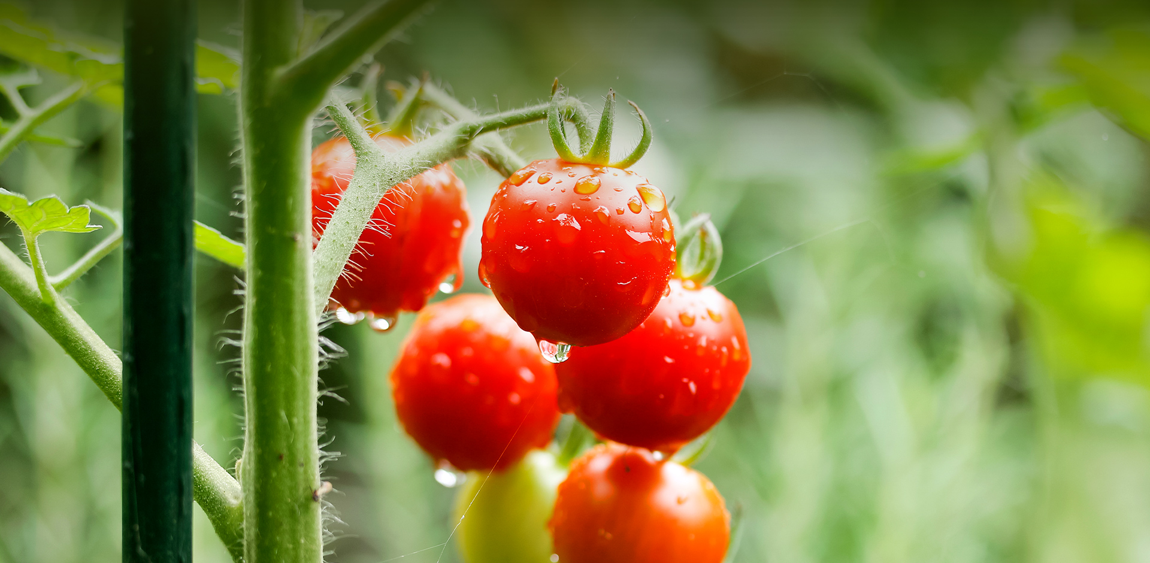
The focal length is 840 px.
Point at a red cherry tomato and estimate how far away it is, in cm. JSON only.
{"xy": [661, 374], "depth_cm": 12.7}
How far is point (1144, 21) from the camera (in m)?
0.130
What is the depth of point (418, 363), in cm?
15.3
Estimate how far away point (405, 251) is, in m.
0.138
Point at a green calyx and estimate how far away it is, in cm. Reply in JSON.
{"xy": [601, 137], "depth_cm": 11.5}
